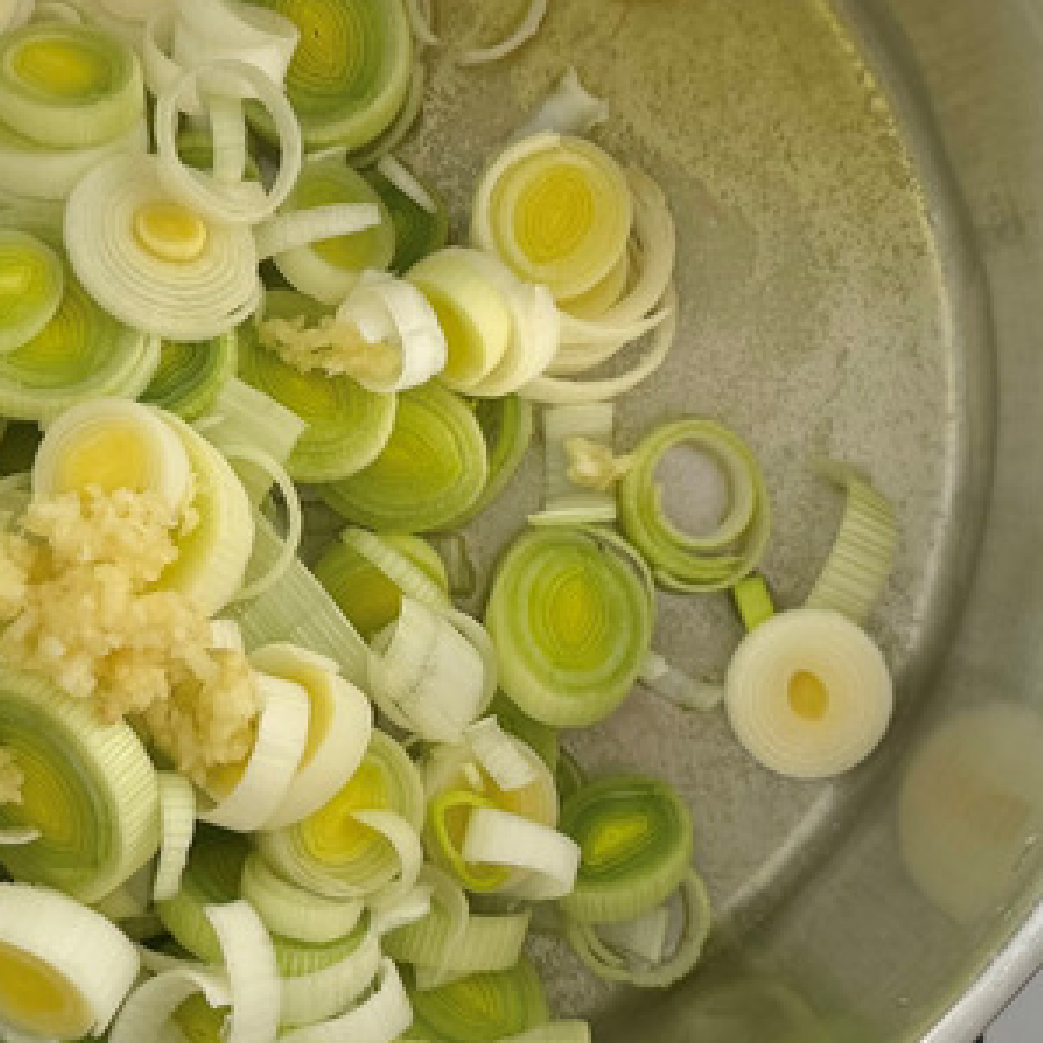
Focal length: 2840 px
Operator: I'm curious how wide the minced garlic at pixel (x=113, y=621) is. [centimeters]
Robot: about 3.3 cm
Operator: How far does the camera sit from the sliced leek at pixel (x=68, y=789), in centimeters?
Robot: about 43.3 cm
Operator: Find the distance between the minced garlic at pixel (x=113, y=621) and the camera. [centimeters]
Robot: about 41.4 cm
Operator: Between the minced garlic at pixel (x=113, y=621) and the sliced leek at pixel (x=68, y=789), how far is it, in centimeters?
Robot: about 3.3 cm
